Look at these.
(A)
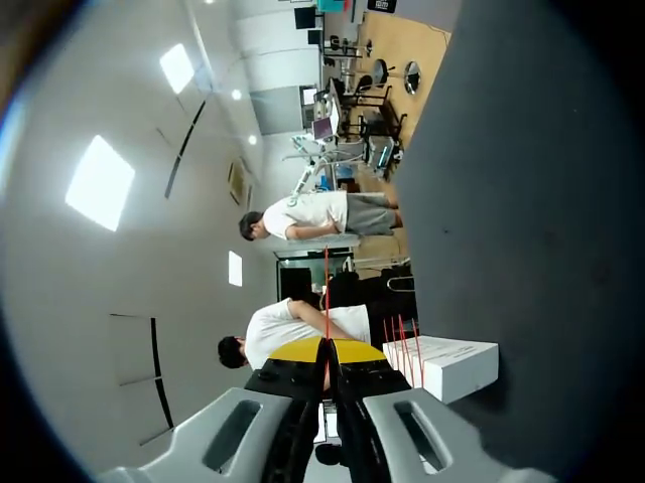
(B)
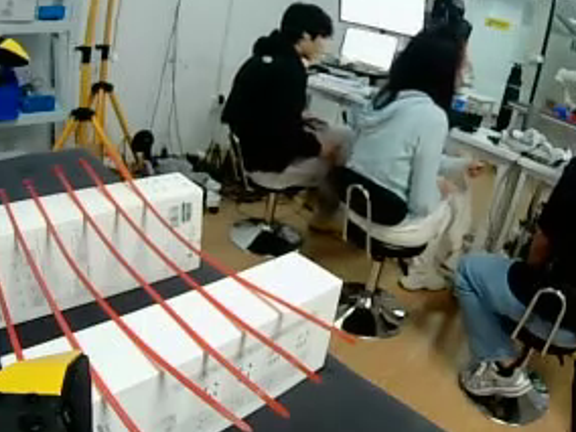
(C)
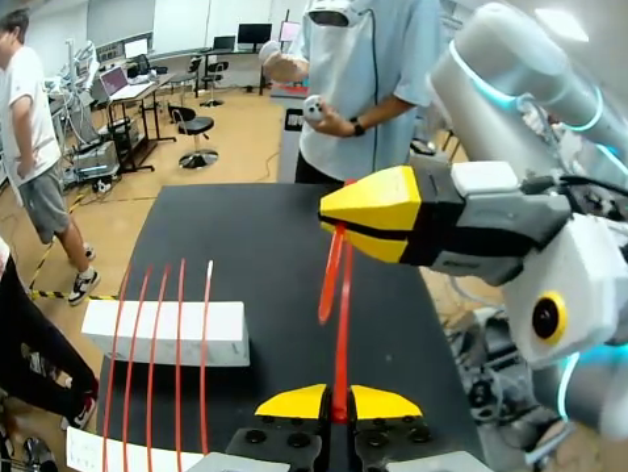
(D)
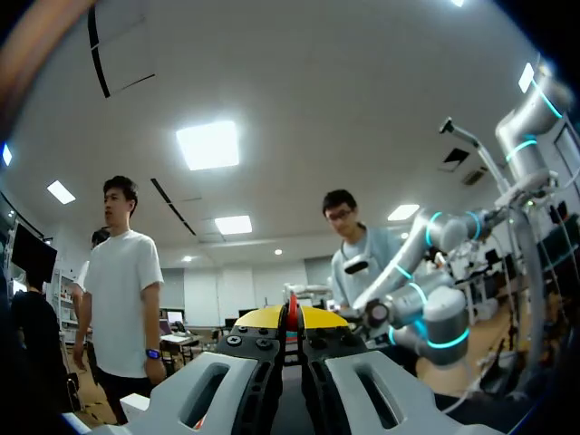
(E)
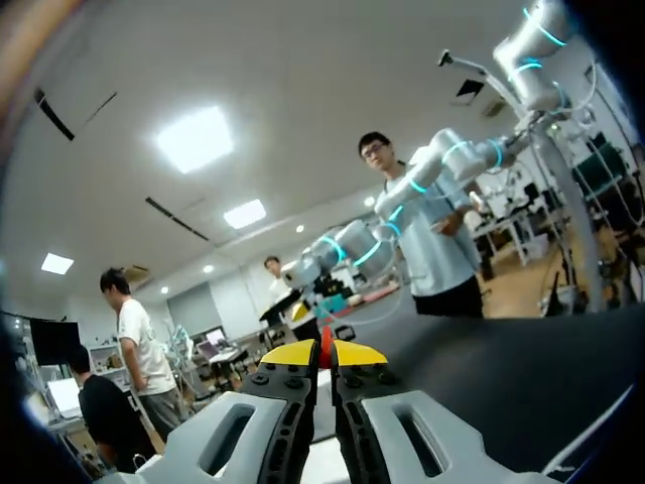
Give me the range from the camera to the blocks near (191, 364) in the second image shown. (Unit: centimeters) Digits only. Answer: 27
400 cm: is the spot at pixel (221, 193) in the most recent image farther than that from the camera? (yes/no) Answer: no
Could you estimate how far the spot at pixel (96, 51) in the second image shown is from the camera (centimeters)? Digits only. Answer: 210
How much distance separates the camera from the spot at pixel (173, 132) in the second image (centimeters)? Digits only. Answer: 289
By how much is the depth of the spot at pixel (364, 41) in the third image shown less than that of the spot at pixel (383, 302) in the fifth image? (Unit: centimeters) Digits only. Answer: 121
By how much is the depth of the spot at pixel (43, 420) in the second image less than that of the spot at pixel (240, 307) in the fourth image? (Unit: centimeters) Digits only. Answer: 443
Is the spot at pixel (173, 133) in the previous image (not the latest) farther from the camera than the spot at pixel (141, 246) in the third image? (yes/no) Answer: yes
